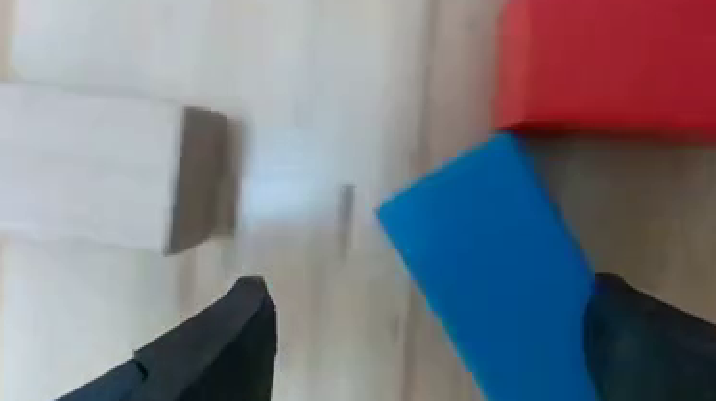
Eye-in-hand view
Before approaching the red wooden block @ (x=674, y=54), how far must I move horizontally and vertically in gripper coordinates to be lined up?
1.8 in right and 1.7 in up

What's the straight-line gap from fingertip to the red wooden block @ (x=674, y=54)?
About 2.5 in

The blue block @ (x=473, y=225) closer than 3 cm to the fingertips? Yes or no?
Yes

